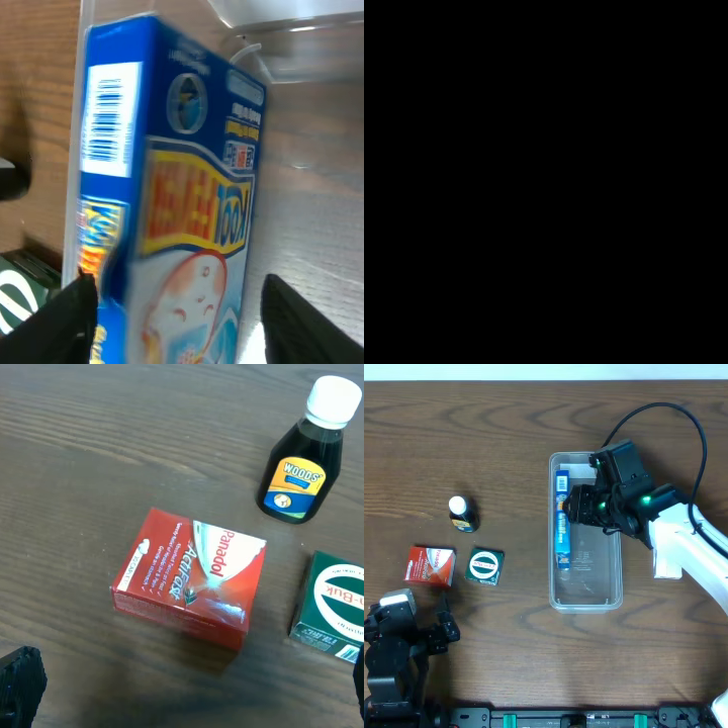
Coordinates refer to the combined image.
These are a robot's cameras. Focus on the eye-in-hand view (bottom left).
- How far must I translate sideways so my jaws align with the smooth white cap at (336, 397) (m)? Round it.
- Right 0.09m
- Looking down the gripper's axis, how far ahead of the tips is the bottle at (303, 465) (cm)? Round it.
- 17cm
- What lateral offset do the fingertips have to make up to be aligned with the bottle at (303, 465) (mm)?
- Right 80mm
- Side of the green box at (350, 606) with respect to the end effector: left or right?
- Right
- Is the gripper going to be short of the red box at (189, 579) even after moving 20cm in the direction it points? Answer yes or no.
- No
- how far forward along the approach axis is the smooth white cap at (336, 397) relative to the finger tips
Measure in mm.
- 152mm
